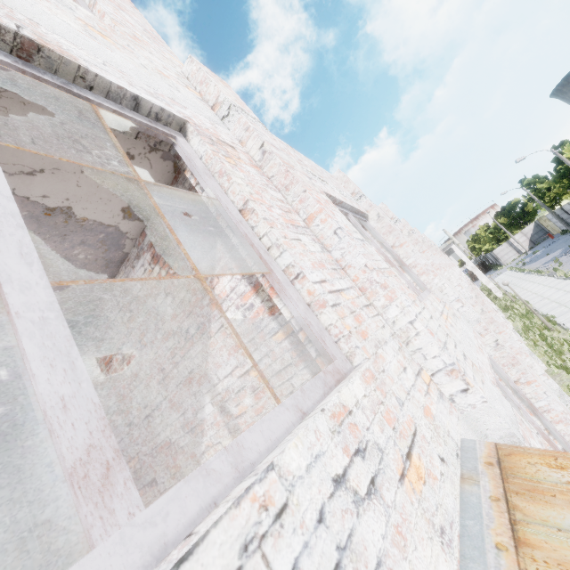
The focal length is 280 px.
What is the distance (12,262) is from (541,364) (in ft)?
54.6

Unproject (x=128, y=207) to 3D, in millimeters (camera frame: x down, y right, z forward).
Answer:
(-804, -1612, 2939)

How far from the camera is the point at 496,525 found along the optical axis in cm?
113

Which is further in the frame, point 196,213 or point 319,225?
point 196,213

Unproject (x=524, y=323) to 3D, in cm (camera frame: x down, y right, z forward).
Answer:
(240, 1479, 1762)

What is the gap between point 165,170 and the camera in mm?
2842

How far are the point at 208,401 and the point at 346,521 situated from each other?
7.77 feet

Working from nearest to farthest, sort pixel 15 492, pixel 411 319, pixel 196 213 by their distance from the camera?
pixel 411 319
pixel 196 213
pixel 15 492

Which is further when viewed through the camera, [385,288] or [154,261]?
[154,261]

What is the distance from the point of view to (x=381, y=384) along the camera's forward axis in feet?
4.94

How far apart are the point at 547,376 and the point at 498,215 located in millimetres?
63492

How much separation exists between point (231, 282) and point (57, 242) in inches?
69.9

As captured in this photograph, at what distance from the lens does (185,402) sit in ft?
10.2

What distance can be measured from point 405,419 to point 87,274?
3.61 m

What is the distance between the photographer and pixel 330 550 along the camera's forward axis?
73 centimetres

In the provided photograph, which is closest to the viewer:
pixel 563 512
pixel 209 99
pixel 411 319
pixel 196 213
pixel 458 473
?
pixel 563 512

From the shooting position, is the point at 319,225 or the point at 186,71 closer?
the point at 319,225

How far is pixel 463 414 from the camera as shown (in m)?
2.00

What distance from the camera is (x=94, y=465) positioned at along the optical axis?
62 cm

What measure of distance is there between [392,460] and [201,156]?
2258 millimetres

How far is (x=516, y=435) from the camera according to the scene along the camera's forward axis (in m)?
1.85

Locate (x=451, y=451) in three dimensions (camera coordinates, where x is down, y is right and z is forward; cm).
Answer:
(90, 90, 154)

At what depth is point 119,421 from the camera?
3871 millimetres
